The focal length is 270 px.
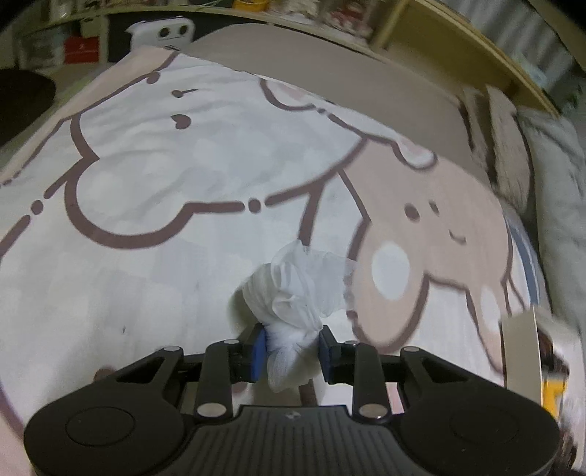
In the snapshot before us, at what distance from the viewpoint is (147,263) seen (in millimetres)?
175

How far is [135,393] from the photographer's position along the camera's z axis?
62 millimetres

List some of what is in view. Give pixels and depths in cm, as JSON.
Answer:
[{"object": "crumpled white tissue", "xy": [296, 289], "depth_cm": 14.6}, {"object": "bed", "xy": [147, 164], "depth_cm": 21.0}]

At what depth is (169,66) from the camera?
0.28 metres

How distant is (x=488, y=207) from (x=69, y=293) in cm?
55.4

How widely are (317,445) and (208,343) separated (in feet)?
0.43

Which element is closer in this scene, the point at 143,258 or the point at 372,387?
the point at 372,387

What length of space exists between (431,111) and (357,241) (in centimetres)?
60.8

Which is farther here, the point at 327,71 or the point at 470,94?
the point at 470,94

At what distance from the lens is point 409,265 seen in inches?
10.35

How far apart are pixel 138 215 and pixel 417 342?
0.26 metres

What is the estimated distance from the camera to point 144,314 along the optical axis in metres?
0.16

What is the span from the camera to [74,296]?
0.463ft

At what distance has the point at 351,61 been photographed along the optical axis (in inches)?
22.32

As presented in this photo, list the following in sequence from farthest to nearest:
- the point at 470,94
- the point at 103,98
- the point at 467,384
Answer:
the point at 470,94 > the point at 103,98 > the point at 467,384

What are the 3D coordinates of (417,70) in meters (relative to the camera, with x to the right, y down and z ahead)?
(0.459, -0.738, 0.742)

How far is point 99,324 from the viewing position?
0.468 ft

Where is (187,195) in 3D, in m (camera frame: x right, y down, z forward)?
(-0.088, -0.061, 0.212)
